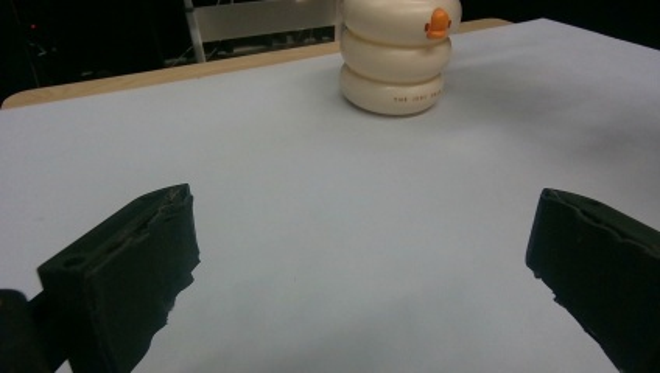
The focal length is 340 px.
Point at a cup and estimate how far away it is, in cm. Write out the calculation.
Pixel: (397, 62)
Edge pixels: (343, 58), (449, 58)
Size in the image = 449 - 343 = 106 px
Real size ~ 9.3 cm
Distance from the camera = focal length * real size / size in the image = 340 * 9.3 / 106 = 29.8 cm
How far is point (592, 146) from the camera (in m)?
0.290
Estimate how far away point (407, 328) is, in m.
0.165
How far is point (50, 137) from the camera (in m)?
0.284
